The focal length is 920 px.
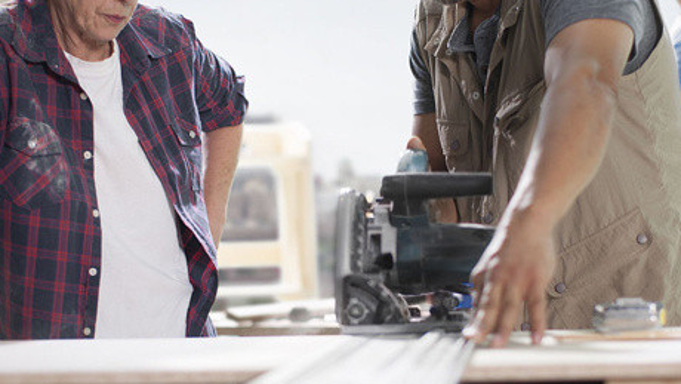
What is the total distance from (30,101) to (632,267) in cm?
114

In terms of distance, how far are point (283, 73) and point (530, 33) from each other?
2.28m

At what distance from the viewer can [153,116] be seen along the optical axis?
1842 mm

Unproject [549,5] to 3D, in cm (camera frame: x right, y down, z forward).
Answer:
(36, -32, 158)

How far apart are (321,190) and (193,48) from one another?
76.0 inches

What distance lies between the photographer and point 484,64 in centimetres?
187

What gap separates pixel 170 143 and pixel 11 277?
40 centimetres

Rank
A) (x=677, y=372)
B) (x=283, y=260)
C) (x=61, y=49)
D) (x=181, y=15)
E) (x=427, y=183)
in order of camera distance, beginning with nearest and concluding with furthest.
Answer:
1. (x=677, y=372)
2. (x=427, y=183)
3. (x=61, y=49)
4. (x=181, y=15)
5. (x=283, y=260)

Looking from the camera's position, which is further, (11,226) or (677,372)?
(11,226)

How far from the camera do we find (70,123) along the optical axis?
1735mm

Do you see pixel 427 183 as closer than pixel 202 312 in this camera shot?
Yes

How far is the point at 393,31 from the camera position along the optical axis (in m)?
3.82

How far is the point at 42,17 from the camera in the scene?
177 cm

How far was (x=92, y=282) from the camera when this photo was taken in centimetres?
172

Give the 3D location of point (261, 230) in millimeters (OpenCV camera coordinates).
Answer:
(-332, 161, 3869)

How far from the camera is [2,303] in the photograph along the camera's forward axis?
176cm

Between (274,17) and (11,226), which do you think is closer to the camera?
(11,226)

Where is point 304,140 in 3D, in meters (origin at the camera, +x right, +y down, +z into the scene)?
(-0.15, -0.21, 3.78)

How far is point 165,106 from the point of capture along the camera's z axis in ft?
6.14

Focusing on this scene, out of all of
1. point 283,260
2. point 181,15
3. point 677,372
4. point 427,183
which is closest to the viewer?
point 677,372

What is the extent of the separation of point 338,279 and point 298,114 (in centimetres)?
250

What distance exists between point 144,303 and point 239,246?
2.00 meters

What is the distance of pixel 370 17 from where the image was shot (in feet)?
12.5
